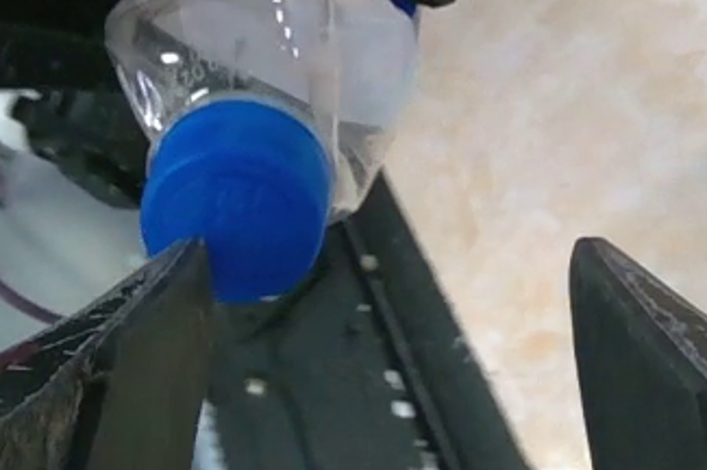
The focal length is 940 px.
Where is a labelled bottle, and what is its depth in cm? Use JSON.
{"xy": [259, 42], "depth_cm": 18.0}
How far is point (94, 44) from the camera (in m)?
0.218
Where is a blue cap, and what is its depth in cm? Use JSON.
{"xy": [236, 194], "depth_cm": 14.5}
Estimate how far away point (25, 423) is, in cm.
7.7
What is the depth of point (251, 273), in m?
0.150
